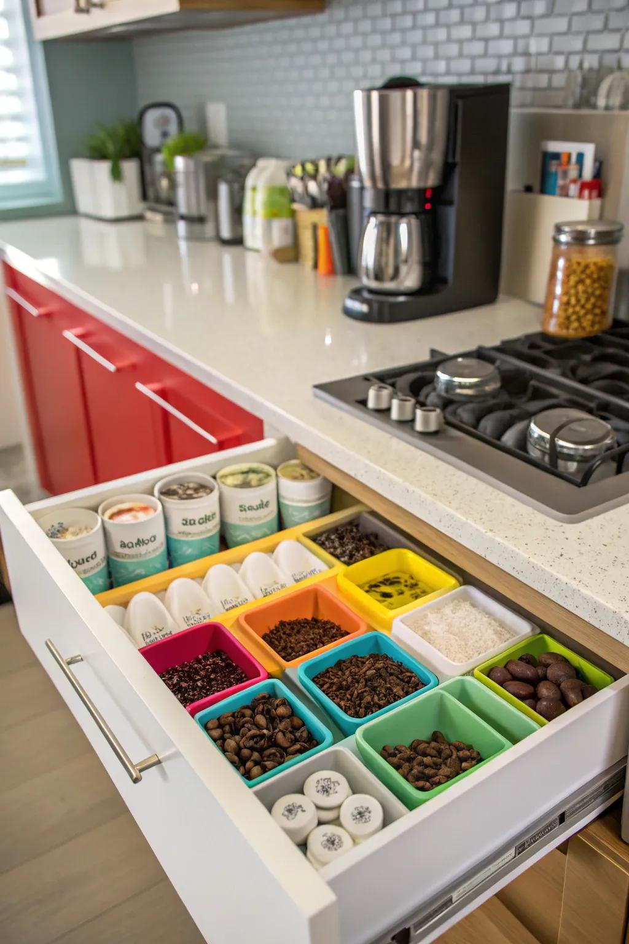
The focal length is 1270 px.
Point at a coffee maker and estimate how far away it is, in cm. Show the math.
Position in the image: (428, 197)
Opposite edges: (415, 318), (441, 86)
Size in the image = √((441 − 415)² + (318 − 86)²) = 233 px
True size ≈ 29.6 cm
Distance = focal length × true size / size in the image = 1270 × 29.6 / 233 = 161.3 cm
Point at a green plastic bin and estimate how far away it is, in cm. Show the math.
Position in the image: (424, 727)
Opposite edges: (360, 753), (489, 725)
Size in the image = √((489 − 360)² + (753 − 725)²) = 132 px
True size ≈ 10.8 cm
Distance = focal length × true size / size in the image = 1270 × 10.8 / 132 = 103.9 cm
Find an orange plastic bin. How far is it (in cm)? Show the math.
Position in the image: (296, 611)
Opposite edges: (241, 637), (351, 610)
Size in the image = √((351 − 241)² + (637 − 610)²) = 113 px
True size ≈ 10.6 cm
Distance = focal length × true size / size in the image = 1270 × 10.6 / 113 = 119.1 cm
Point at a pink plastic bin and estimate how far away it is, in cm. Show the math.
Position in the image: (197, 648)
Opposite edges: (144, 646), (268, 673)
Size in the image = √((268 − 144)² + (673 − 646)²) = 127 px
True size ≈ 11.4 cm
Distance = focal length × true size / size in the image = 1270 × 11.4 / 127 = 114.0 cm
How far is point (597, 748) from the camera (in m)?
1.025
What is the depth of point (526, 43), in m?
1.675
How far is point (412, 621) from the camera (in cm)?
114.8
